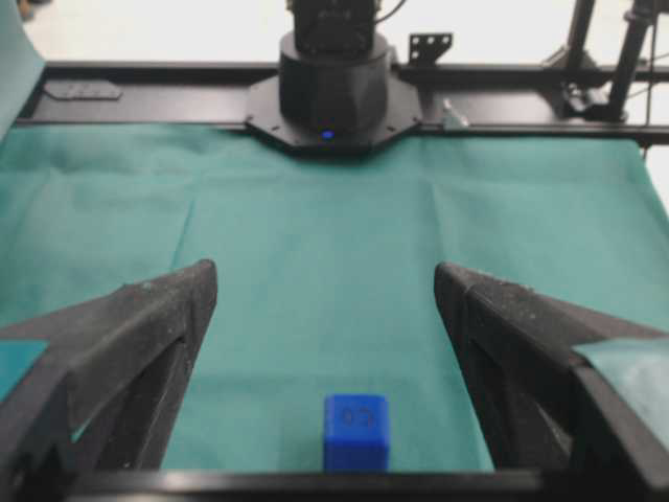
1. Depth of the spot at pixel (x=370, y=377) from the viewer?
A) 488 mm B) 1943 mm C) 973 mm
A)
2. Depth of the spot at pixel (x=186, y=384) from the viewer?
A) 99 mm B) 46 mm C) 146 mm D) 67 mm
C)
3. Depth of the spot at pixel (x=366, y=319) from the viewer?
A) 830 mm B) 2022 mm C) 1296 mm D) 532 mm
D)
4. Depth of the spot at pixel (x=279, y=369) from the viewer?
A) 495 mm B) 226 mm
A)
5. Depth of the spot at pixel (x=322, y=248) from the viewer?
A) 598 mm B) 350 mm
A)
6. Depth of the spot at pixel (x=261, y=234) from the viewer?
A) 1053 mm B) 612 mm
B)
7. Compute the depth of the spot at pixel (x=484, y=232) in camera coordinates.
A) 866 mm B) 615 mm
B)
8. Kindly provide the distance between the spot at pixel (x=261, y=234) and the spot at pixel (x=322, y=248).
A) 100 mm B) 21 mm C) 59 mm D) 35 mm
C)
